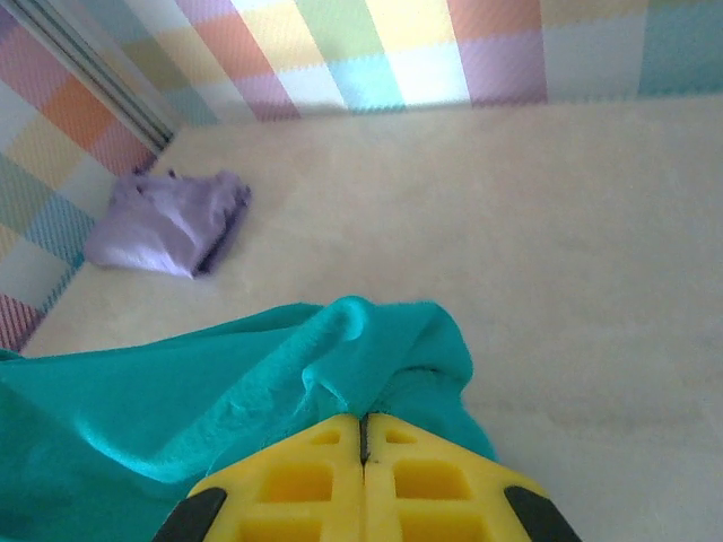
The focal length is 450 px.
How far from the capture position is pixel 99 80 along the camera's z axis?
73.9cm

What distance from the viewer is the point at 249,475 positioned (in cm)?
6.7

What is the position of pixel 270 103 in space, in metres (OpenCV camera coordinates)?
(-0.131, -0.258, 0.674)

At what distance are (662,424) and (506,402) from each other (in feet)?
0.331

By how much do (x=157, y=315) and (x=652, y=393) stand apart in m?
0.526

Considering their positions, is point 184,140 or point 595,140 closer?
point 595,140

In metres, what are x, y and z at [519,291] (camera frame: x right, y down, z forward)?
(0.142, 0.017, 0.385)

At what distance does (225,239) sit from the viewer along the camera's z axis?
56.9 cm

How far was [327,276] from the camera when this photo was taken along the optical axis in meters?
0.483

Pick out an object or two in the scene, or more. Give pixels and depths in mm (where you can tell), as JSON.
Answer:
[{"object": "lavender-purple folded garment", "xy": [170, 232], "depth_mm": 566}, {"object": "t-shirt", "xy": [282, 384]}]

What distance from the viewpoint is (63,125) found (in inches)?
28.21

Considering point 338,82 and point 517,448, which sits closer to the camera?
point 517,448

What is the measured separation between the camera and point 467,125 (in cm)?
51.7

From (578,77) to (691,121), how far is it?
11.5 centimetres

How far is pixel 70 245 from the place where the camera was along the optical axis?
74.4 centimetres

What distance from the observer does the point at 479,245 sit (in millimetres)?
426

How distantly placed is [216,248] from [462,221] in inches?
12.12
